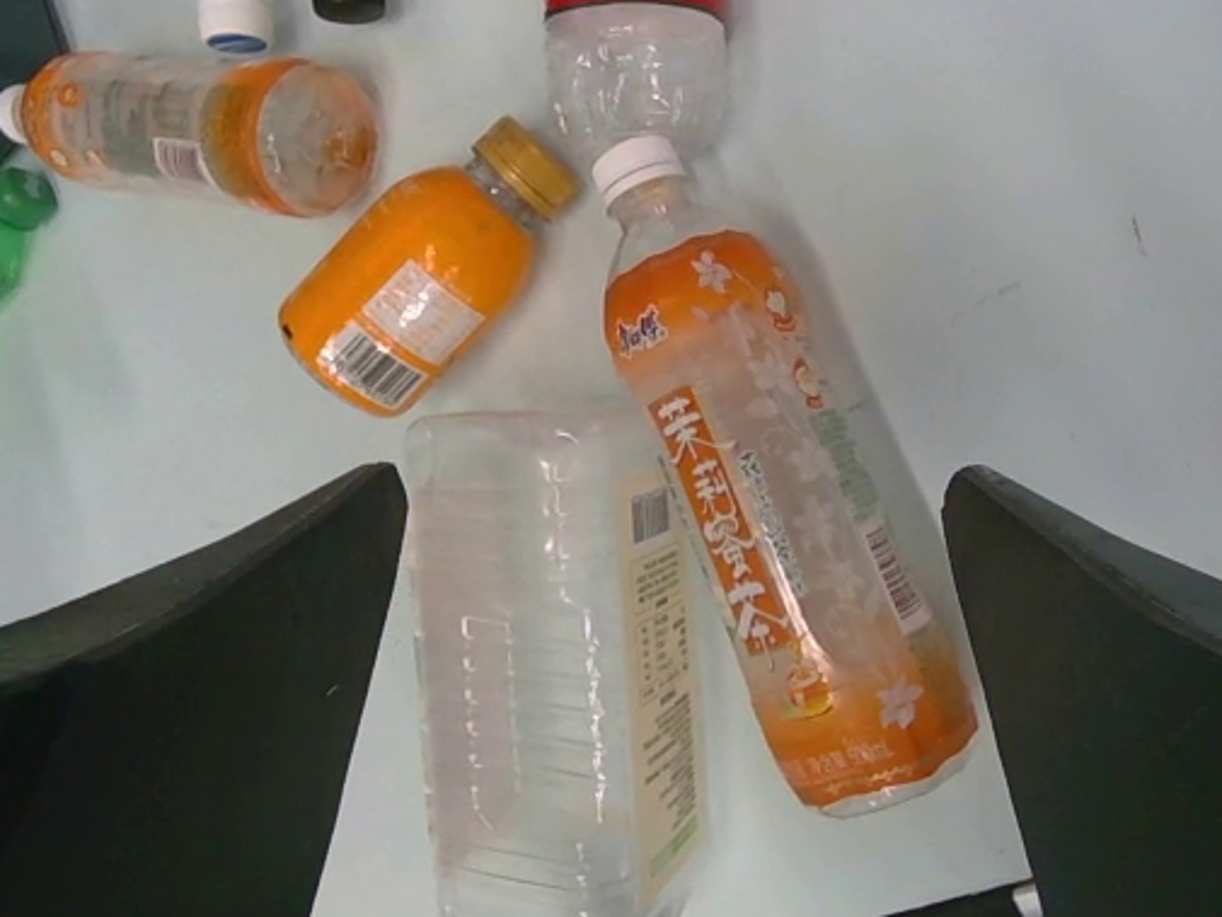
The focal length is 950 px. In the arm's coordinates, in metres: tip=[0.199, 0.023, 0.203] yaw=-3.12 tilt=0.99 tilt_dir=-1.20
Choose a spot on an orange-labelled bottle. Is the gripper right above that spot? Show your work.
Orange-labelled bottle: pixel (272, 134)
Spot straight below the gripper: (934, 435)
Gap right in the picture ≈ -0.239 m
Gap up in the picture ≈ 0.115 m
Picture right, in the arm's axes = (cos(yaw), sin(yaw)) = (cos(-3.12), sin(-3.12)) = (-1.000, -0.022)
Picture up, in the arm's axes = (-sin(yaw), cos(yaw)) = (0.022, -1.000)
Move = gap right × picture right + gap up × picture up = -0.239 × (-1.000, -0.022) + 0.115 × (0.022, -1.000) = (0.242, -0.110) m
New position = tip + move = (0.199, 0.023) + (0.242, -0.110) = (0.441, -0.087) m
Distance to move = √(0.242² + (-0.110)²) = 0.266 m
Lined up (within 0.02 m)? 0.266 ≥ 0.02, so no
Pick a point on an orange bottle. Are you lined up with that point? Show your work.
Orange bottle: pixel (434, 260)
Spot straight below the gripper: (934, 435)
Gap right in the picture ≈ -0.160 m
Gap up in the picture ≈ 0.061 m
Picture right, in the arm's axes = (cos(yaw), sin(yaw)) = (cos(-3.12), sin(-3.12)) = (-1.000, -0.022)
Picture up, in the arm's axes = (-sin(yaw), cos(yaw)) = (0.022, -1.000)
Move = gap right × picture right + gap up × picture up = -0.160 × (-1.000, -0.022) + 0.061 × (0.022, -1.000) = (0.161, -0.057) m
New position = tip + move = (0.199, 0.023) + (0.161, -0.057) = (0.360, -0.034) m
Distance to move = √(0.161² + (-0.057)²) = 0.171 m
Lined up (within 0.02 m)? 0.171 ≥ 0.02, so no
